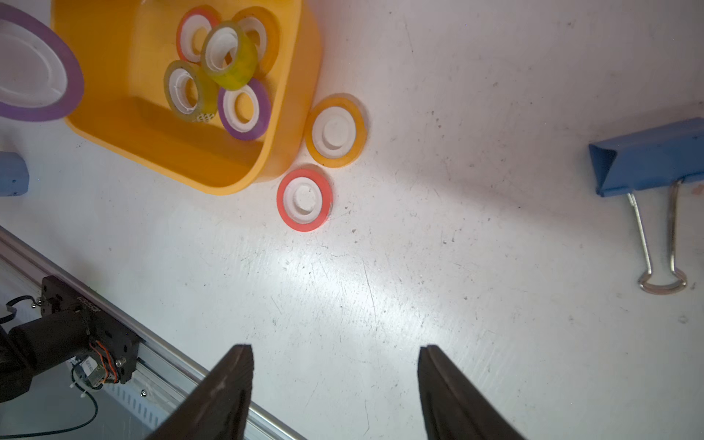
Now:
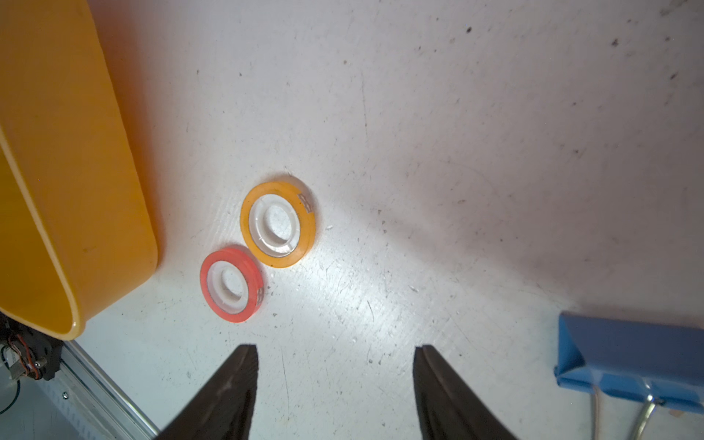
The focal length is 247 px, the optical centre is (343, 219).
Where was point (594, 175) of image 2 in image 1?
[586, 35]
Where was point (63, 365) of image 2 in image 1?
[139, 364]
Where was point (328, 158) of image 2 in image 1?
[386, 84]
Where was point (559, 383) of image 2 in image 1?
[603, 195]
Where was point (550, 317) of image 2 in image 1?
[582, 150]
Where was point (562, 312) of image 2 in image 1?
[590, 143]
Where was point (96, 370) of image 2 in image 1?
[176, 356]
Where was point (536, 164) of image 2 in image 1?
[543, 41]
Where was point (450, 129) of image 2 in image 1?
[476, 36]
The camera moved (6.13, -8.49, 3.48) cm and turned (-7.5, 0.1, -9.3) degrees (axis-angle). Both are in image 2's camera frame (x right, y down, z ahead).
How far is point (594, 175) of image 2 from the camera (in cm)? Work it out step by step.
Match in image 1: (586, 35)
Lens distortion: small, but non-square pixels can throw off triangulation
Depth ≈ 11.0 cm
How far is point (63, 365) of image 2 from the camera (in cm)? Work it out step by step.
Match in image 1: (139, 364)
Lens distortion: small, but non-square pixels can throw off triangulation
Depth ≈ 31.7 cm
